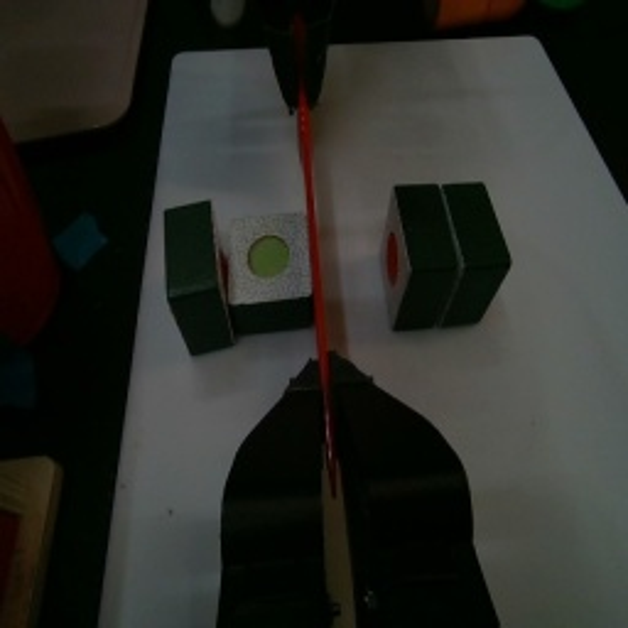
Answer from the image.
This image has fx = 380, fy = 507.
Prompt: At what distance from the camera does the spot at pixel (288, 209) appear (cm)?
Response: I'd say 23.1 cm.

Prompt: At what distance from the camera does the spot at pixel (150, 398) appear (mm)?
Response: Depth: 183 mm.

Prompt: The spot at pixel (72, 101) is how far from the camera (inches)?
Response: Maybe 10.6 in.

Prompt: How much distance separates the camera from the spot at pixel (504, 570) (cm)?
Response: Roughly 15.8 cm.

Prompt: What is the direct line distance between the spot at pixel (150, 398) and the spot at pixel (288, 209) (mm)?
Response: I get 112 mm.

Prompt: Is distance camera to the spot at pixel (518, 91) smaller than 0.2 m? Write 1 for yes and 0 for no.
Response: 0

